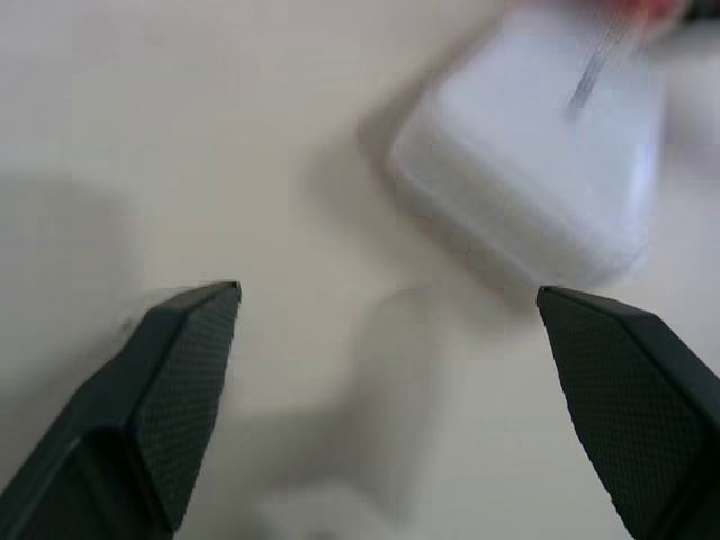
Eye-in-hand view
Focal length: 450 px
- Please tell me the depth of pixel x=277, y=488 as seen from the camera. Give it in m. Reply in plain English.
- Pixel x=277, y=488 is at a depth of 0.10 m.
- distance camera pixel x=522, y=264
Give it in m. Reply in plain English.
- Looking through the camera, pixel x=522, y=264 is about 0.14 m away.
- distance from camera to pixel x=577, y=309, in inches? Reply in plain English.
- Pixel x=577, y=309 appears at a camera distance of 3 in.
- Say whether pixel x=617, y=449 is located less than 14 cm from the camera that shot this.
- Yes
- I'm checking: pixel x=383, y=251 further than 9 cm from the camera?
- Yes
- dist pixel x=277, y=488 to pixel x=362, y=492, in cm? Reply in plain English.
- Measured in 3D, the distance from pixel x=277, y=488 to pixel x=362, y=492 is 2 cm.
